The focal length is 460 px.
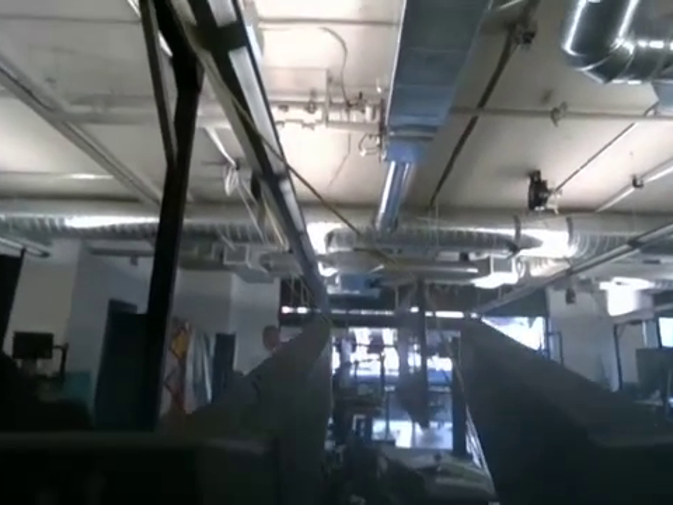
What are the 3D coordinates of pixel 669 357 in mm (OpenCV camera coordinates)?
(3861, 1210, 5027)

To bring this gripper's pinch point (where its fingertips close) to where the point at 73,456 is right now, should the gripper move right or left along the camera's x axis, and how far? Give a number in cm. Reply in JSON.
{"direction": "left", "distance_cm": 3.6}

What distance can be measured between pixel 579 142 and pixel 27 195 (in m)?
5.962

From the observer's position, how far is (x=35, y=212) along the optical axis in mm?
5428

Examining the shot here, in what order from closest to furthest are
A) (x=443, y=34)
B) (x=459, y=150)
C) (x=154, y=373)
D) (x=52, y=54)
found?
1. (x=154, y=373)
2. (x=443, y=34)
3. (x=52, y=54)
4. (x=459, y=150)

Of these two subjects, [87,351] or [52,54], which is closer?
[52,54]

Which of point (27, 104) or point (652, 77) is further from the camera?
point (27, 104)

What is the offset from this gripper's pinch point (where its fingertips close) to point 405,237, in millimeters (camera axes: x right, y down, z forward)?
(844, -199, 5471)

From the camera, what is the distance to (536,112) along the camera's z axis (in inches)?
139.60

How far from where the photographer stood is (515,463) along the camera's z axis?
3.08 inches

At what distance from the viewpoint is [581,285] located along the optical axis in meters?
5.774

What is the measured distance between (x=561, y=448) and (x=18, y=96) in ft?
13.771

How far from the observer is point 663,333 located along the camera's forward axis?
17.131ft

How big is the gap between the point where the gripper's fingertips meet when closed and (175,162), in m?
0.929

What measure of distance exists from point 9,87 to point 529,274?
5660 millimetres

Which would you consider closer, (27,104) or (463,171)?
(27,104)

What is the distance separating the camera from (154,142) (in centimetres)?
411.7

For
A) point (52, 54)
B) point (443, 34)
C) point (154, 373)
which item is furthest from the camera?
point (52, 54)

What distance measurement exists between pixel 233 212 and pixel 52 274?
236.7 cm

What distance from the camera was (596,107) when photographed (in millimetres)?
3413

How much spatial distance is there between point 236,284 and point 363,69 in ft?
12.088

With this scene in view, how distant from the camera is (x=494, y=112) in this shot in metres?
3.594

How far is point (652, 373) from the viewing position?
5005 mm

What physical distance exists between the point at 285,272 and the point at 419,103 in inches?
141.48

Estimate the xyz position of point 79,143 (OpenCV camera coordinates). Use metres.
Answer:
(-2.203, -0.933, 4.000)

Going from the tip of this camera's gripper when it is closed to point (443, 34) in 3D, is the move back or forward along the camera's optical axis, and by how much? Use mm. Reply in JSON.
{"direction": "forward", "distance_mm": 2087}

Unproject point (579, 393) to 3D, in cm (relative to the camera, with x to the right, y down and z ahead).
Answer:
(3.7, 2.2, 6.7)
